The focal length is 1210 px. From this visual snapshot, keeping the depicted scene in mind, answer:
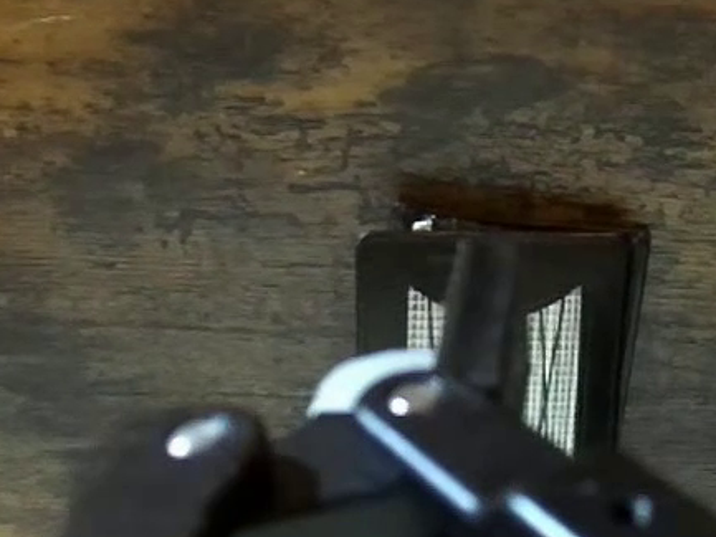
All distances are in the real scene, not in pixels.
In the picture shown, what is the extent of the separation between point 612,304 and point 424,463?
1.023 feet

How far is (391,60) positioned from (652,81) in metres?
0.087

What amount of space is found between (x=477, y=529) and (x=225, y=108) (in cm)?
34.1

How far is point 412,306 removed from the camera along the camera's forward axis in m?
0.413

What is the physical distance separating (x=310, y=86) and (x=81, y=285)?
117 mm

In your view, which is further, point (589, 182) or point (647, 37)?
point (589, 182)

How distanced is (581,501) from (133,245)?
0.379m

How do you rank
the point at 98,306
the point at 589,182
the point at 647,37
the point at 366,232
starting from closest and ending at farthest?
the point at 647,37 → the point at 589,182 → the point at 366,232 → the point at 98,306

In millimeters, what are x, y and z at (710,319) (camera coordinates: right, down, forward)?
(125, 19, 423)

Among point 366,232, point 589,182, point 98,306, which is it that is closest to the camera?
point 589,182

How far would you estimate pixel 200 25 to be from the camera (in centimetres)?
41.6

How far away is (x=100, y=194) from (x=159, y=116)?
0.126 ft

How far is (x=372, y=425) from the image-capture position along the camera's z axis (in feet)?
0.383

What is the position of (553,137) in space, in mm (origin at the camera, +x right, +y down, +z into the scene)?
(65, -44, 406)

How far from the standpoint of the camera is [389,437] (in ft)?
0.374

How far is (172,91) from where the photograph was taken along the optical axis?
1.409ft

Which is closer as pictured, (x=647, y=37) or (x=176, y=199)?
(x=647, y=37)

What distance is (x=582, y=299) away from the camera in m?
0.409

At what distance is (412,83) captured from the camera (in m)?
0.409

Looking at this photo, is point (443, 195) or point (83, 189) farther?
point (83, 189)

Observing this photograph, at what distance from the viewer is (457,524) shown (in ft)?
0.341

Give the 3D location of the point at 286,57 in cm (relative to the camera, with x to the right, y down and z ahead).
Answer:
(-2.3, -7.1, 41.5)

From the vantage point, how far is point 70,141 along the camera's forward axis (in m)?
0.446
